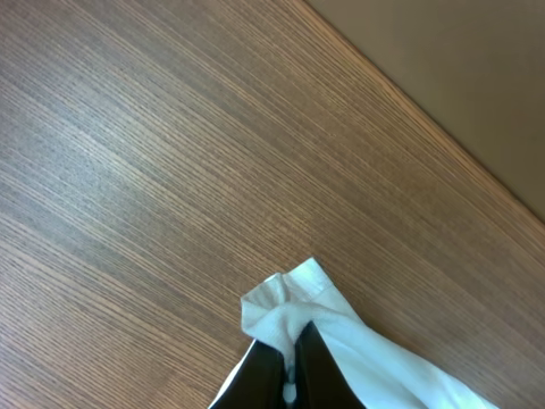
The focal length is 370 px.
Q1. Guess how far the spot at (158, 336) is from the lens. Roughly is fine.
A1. Roughly 10 inches.

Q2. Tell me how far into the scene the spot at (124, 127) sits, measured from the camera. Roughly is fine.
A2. Roughly 10 inches.

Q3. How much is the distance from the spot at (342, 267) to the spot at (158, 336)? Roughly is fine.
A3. Roughly 6 inches.

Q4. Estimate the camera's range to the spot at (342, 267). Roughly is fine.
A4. Roughly 11 inches.

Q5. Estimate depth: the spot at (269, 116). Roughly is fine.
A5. Roughly 11 inches.

